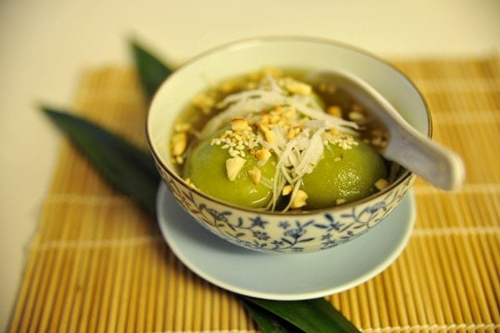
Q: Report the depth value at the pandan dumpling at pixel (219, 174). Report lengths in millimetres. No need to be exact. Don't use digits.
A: three hundred five millimetres
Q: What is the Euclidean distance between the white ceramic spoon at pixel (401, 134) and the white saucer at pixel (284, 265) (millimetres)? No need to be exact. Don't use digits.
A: seventy-five millimetres
